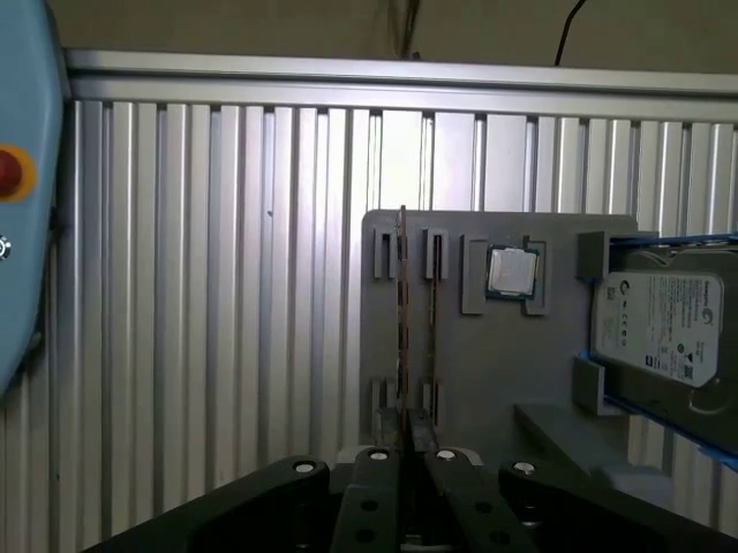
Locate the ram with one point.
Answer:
(400, 334)

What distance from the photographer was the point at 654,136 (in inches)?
13.42

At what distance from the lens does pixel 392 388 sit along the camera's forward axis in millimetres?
332

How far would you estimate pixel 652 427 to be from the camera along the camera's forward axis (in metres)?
0.351

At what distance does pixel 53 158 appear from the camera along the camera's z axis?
0.299 metres

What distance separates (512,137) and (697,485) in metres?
0.308

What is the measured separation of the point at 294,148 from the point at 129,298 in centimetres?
16.7

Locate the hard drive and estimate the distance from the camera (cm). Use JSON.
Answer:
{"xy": [657, 312], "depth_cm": 26.4}

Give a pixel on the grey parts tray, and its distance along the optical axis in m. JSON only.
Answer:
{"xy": [484, 381], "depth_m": 0.340}

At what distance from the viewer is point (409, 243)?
0.332 meters

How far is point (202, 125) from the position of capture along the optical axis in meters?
0.335

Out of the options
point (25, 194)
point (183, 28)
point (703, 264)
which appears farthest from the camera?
point (183, 28)

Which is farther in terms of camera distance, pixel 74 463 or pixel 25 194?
pixel 74 463

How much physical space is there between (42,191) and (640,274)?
388 mm

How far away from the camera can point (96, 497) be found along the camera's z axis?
34.5 centimetres

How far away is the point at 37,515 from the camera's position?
0.345 meters

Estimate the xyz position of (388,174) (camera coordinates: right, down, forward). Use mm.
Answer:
(14, -79, 338)

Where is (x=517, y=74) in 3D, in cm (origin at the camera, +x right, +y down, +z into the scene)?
(10.9, -15.4, 33.6)

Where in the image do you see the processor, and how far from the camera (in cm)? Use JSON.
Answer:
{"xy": [512, 272], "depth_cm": 32.5}

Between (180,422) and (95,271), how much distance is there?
13.0 cm
